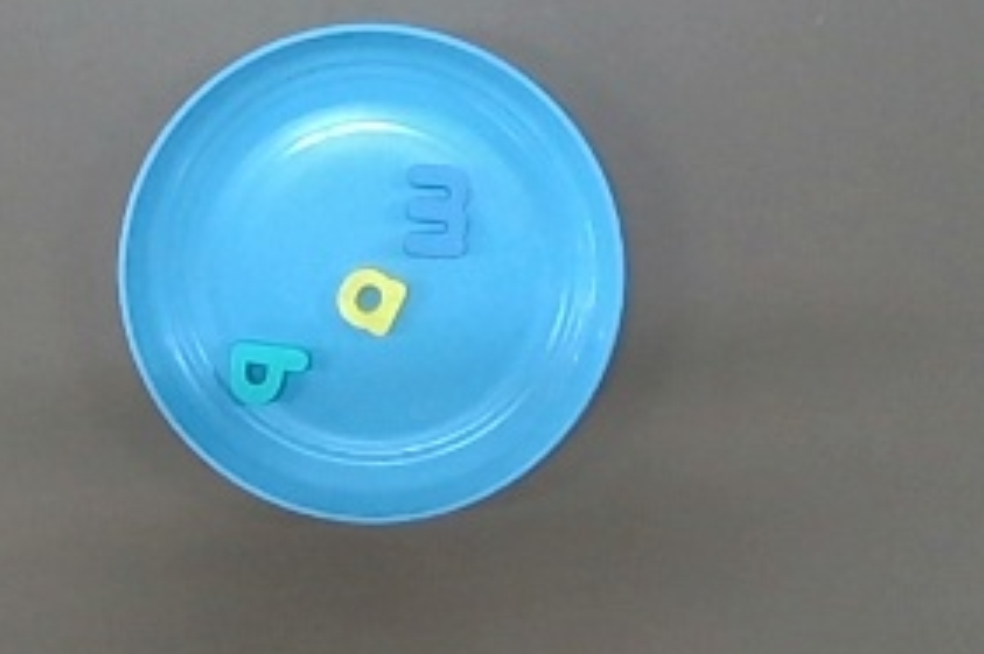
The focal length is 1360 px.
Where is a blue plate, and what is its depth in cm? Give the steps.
Position in the image: (372, 253)
Endpoints: (120, 272), (621, 272)
Span in the image = 621 − 120 = 501 px
Actual span ≈ 19.6 cm
Distance from the camera = focal length × actual span ÷ span in the image = 1360 × 19.6 ÷ 501 = 53.2 cm
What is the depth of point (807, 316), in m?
0.549
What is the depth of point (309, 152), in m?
0.544
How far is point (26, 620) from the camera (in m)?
0.573
